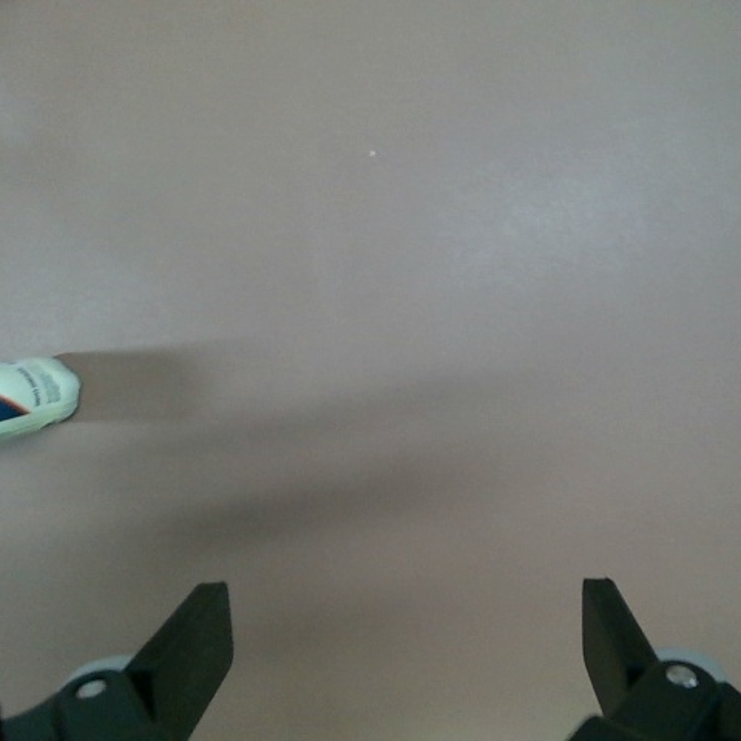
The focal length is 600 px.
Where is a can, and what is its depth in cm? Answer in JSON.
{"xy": [6, 400], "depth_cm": 52.2}
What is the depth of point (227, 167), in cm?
59.2
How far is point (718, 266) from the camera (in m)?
0.59
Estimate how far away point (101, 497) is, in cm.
64.1
